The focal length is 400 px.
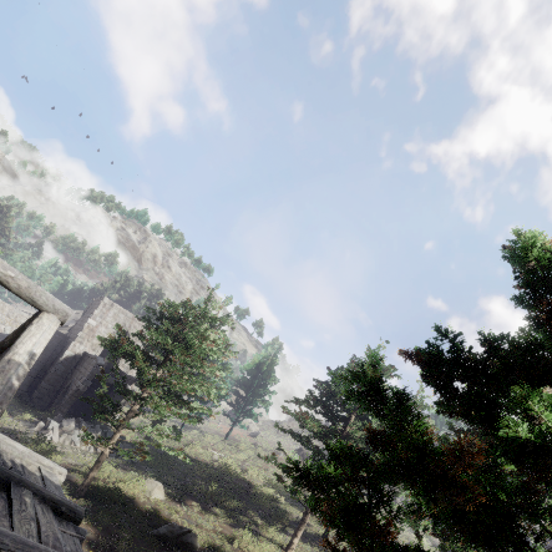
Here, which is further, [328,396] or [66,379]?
[66,379]

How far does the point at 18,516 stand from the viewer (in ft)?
17.8

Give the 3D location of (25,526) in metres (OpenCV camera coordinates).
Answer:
(-3.52, 3.54, 5.33)

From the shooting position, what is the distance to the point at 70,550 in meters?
5.62

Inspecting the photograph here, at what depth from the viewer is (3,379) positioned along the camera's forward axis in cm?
650

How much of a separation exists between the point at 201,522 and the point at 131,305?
5537 cm

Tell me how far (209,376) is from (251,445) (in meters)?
22.9

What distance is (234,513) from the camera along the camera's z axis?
21.0 metres

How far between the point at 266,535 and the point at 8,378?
18.7 metres

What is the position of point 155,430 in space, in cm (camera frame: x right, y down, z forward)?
(-546, 707, 1749)

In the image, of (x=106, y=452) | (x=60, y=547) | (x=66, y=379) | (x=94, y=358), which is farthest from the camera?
(x=66, y=379)

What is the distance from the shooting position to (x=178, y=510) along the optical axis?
17968mm

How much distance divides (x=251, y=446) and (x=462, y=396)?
141 ft

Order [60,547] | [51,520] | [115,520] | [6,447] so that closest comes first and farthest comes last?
[60,547], [51,520], [6,447], [115,520]

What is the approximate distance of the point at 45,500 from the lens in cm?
655

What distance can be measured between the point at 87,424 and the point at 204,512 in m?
10.4

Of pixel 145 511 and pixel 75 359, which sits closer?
pixel 145 511

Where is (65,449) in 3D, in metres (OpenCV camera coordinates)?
(-10.90, 9.07, 20.07)

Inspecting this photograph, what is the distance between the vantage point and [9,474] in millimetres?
6351

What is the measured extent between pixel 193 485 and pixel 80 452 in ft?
21.8

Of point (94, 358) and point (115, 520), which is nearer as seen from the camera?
point (115, 520)

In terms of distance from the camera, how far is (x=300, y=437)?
22.9 m

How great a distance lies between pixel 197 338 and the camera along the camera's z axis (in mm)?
17633
